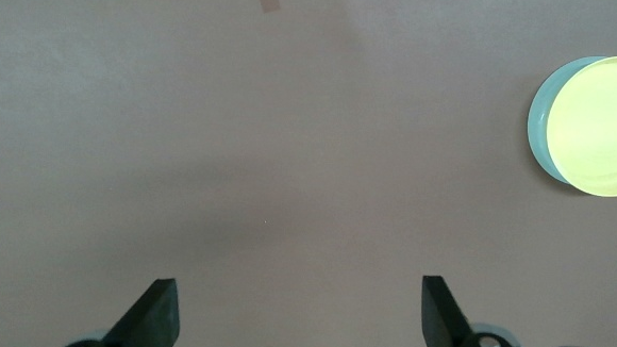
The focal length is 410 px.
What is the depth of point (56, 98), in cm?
55.9
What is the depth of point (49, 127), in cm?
56.5
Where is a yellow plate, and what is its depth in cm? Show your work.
Location: (606, 114)
Opposite edges: (605, 59), (605, 196)
Size in the image = 196 - 59 = 137 px
Actual size ~ 18.0 cm
Depth = focal length * actual size / size in the image = 410 * 18.0 / 137 = 53.9 cm
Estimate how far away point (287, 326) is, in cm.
60.9
